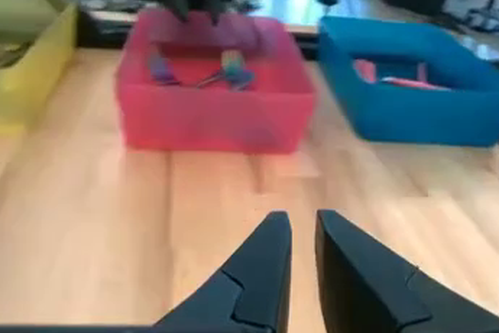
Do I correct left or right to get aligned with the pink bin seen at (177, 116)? For the pink bin seen at (177, 116), it's left.
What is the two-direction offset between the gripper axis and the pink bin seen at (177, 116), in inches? The gripper should go 3.5 inches left and 2.6 inches down.
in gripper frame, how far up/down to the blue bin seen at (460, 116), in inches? It's 3.4 inches down in the gripper's frame.
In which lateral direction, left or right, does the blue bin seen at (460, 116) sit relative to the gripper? Right, I think.
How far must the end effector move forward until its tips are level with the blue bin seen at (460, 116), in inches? Estimated 14.9 inches.
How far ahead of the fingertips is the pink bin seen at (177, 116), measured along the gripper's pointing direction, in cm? Approximately 30.6 centimeters.
